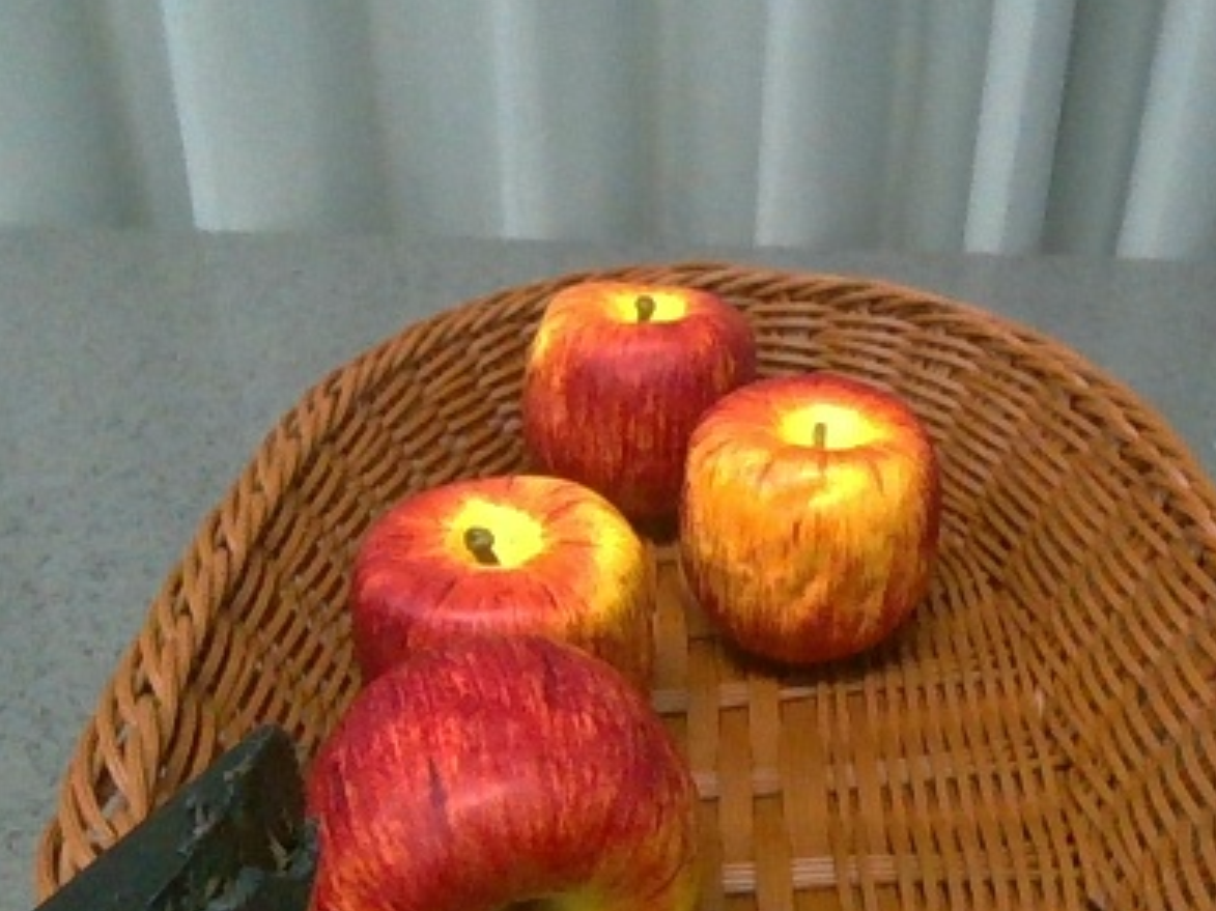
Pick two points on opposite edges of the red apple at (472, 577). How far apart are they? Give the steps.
True size ≈ 6.5 cm
Edge pixels: (353, 572), (651, 585)
Apparent size = sqrt((651 - 353)^2 + (585 - 572)^2) = 298 px
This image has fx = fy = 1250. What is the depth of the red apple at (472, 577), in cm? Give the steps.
Depth = focal length * true size / apparent size = 1250 * 6.5 / 298 = 27.3 cm
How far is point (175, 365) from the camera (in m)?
0.515
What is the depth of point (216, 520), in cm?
29.2
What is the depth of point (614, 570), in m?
0.271
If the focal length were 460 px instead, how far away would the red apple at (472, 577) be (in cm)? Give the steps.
Depth = focal length * true size / apparent size = 460 * 6.5 / 298 = 10.0 cm
